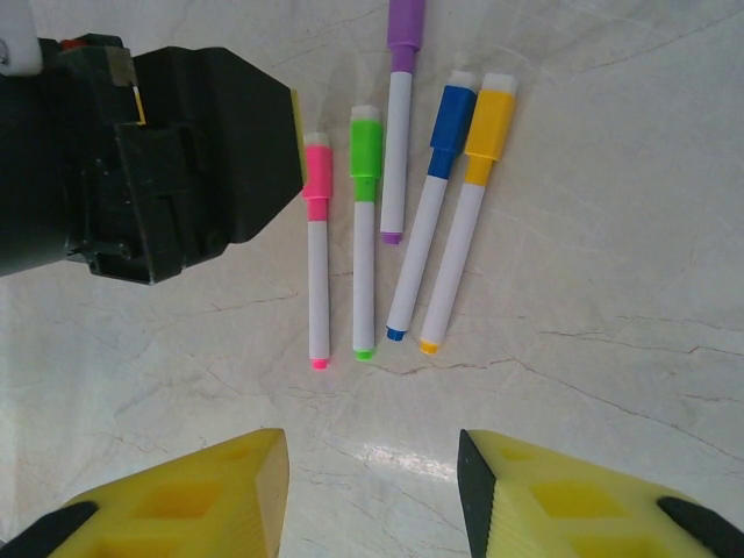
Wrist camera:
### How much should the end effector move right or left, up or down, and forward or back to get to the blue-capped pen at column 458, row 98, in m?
The gripper-frame move from the fingertips to the blue-capped pen at column 458, row 98 is 0.033 m to the right, 0.058 m up and 0.121 m forward.

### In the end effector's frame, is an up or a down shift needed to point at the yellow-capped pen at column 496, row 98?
To aim directly at the yellow-capped pen at column 496, row 98, the end effector must shift, in its own frame, up.

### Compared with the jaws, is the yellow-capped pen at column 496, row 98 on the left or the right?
Measured against the claw, the yellow-capped pen at column 496, row 98 lies right.

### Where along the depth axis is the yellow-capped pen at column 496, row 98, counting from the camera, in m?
The distance from the camera to the yellow-capped pen at column 496, row 98 is 0.170 m.

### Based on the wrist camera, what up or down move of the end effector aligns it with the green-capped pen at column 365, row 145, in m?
To bring the jaws onto the green-capped pen at column 365, row 145 vertically in the wrist view, the gripper should travel 0.037 m up.

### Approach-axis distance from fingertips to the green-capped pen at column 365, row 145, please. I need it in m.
Depth-wise, along the approach, the green-capped pen at column 365, row 145 lies in front of the fingers by 0.135 m.

